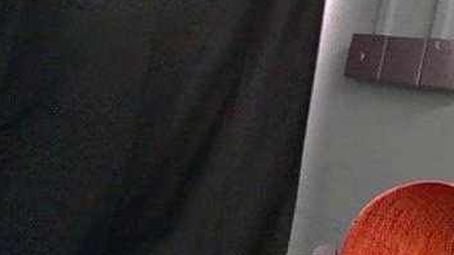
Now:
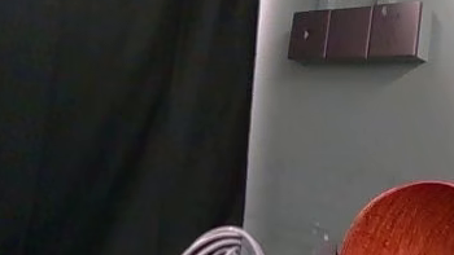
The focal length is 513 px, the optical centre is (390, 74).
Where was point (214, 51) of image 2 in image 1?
[280, 62]
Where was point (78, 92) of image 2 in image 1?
[165, 94]
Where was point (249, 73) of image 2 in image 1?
[309, 85]
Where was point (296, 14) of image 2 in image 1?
[355, 35]
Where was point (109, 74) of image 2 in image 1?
[191, 79]
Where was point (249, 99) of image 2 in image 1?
[307, 109]
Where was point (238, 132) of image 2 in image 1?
[295, 138]
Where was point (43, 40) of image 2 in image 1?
[141, 48]
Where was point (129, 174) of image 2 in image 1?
[199, 166]
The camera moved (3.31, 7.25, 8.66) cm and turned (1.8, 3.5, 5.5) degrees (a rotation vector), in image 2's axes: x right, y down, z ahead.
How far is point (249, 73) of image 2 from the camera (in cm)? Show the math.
Same point in image 1: (309, 85)
Lens distortion: small
Without the rotation = (309, 85) rotated by (-1.8, -3.5, -5.5) degrees = (279, 111)
Parallax in y = 111 − 73 = 38 px
Pixels from centre = 111 − 74 = 37 px
Depth = (focal length × move down − pixels from centre × move ahead) / parallax = (513 × 7.25 − 37 × 8.66) / 38 = (3719.25 − 320.42) / 38 = 3398.83 / 38 = 89.4 cm
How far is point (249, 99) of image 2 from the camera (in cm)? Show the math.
Same point in image 1: (307, 109)
Lens distortion: small
Without the rotation = (307, 109) rotated by (-1.8, -3.5, -5.5) degrees = (279, 135)
Parallax in y = 135 − 99 = 36 px
Pixels from centre = 135 − 74 = 61 px
Depth = (focal length × move down − pixels from centre × move ahead) / parallax = (513 × 7.25 − 61 × 8.66) / 36 = (3719.25 − 528.26) / 36 = 3190.99 / 36 = 88.6 cm
